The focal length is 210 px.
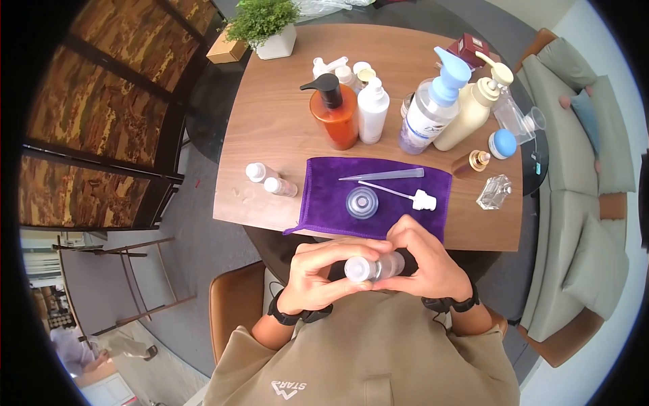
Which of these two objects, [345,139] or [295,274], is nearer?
[295,274]

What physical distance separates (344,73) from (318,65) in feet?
0.143

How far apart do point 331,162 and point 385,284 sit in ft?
0.801

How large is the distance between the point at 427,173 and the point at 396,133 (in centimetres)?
9.9

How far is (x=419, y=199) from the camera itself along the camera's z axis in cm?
35.7

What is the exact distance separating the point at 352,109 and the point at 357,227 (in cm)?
21.1

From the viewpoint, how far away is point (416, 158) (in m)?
0.394

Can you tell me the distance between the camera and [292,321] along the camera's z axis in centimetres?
28.4

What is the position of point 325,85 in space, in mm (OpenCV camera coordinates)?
(-15, -136, 220)

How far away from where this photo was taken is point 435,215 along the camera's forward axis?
0.363 metres

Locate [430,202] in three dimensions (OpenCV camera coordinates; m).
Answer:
(0.166, 0.003, 0.351)

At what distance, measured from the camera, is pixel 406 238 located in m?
0.230

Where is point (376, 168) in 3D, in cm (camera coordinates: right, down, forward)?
(7.2, -6.0, 38.4)

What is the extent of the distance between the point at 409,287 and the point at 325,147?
29.6 cm

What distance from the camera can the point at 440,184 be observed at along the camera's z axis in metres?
0.374

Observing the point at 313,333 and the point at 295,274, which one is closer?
the point at 295,274

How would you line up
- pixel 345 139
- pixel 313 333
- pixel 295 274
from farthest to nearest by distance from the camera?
1. pixel 345 139
2. pixel 313 333
3. pixel 295 274

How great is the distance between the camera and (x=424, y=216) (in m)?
0.362

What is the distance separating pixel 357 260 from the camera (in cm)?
20.7

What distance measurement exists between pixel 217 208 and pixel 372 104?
40.1cm

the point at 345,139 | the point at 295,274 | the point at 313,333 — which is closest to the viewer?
the point at 295,274

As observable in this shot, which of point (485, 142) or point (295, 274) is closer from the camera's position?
point (295, 274)

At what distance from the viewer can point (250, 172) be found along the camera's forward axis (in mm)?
319
